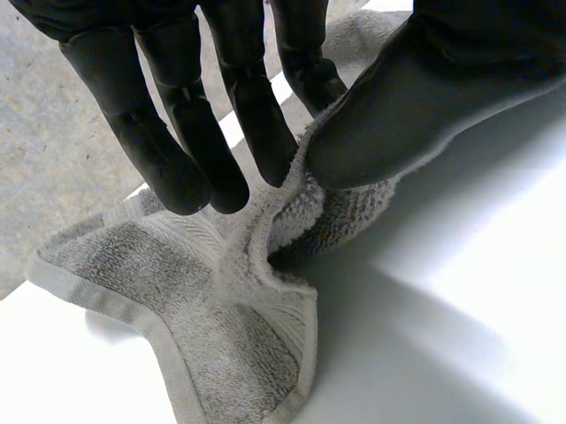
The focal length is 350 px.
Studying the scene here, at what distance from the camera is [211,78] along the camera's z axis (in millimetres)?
710

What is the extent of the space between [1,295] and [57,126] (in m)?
0.32

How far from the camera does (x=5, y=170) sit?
1.889ft

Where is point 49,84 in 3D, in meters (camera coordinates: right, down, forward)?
(-0.394, -0.220, 0.579)

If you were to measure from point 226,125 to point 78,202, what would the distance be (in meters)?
0.31

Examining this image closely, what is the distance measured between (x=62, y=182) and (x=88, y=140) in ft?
0.29

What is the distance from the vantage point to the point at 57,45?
0.57 meters

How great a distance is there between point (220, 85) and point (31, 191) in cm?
40.3

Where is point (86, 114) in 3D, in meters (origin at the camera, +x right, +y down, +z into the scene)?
(-0.352, -0.180, 0.614)

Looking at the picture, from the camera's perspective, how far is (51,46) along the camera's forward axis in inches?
22.41

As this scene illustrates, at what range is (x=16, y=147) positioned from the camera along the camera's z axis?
0.58 metres

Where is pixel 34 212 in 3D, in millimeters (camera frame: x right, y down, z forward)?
(-442, -4, 608)

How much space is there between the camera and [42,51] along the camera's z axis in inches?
22.24

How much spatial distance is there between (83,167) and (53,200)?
7.8 centimetres

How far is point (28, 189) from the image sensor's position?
0.60 metres

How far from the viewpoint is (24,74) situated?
0.56 metres

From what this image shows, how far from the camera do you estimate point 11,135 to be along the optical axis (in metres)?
0.57
